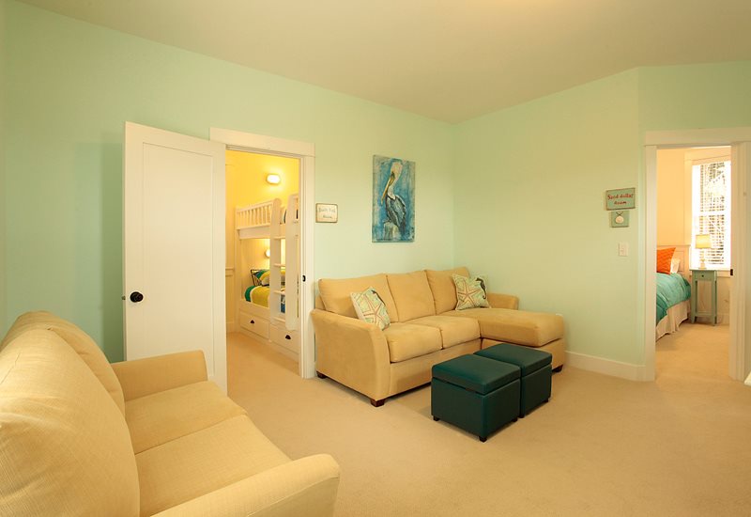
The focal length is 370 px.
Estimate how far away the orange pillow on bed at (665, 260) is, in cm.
582.0
